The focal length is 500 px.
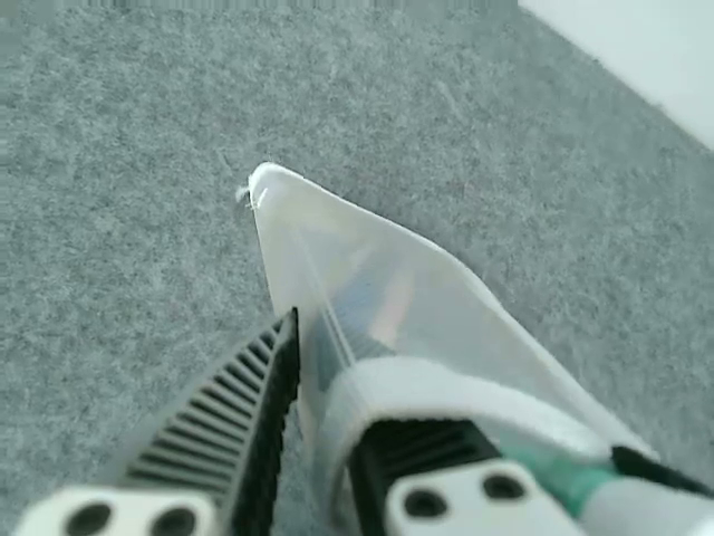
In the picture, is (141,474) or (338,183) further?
(338,183)

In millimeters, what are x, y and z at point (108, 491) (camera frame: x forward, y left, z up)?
(74, 36, -32)

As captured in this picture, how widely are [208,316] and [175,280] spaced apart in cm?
2.5

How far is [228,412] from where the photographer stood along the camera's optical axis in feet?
0.310

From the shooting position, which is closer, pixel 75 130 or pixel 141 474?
pixel 141 474

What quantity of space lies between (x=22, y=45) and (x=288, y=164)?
152 millimetres

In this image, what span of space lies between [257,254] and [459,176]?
0.152 metres

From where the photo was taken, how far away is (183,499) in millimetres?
73

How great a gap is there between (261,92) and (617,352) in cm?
29.5

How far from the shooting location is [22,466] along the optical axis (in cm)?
22.1

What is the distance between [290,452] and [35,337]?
0.431 feet

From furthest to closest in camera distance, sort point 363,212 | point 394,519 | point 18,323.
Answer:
point 363,212, point 18,323, point 394,519

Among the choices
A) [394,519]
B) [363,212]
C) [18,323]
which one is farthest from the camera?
[363,212]

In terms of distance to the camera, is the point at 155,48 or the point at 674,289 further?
the point at 674,289

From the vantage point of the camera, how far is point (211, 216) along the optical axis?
27.7 cm

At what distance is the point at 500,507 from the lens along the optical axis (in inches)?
2.84

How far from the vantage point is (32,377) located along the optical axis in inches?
9.05

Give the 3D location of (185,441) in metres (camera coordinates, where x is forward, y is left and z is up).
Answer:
(0.088, 0.030, -0.029)

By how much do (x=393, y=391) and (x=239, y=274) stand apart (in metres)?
0.191

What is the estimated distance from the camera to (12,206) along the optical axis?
0.245 meters

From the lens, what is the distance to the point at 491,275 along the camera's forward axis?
334 millimetres

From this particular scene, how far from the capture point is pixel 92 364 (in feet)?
0.786

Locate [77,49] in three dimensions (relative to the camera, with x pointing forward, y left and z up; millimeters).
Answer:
(276, 153, 122)
